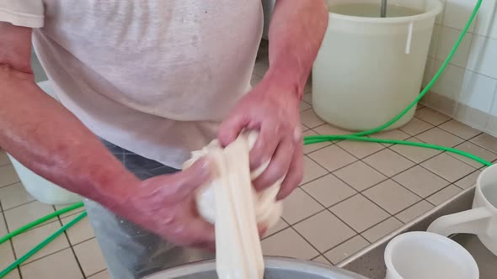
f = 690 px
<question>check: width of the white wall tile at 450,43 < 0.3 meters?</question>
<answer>yep</answer>
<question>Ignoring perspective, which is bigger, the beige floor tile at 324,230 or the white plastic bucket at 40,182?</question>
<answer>white plastic bucket</answer>
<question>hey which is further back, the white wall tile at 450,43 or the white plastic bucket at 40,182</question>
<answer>white wall tile</answer>
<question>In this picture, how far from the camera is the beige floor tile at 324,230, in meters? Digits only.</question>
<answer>1.88</answer>
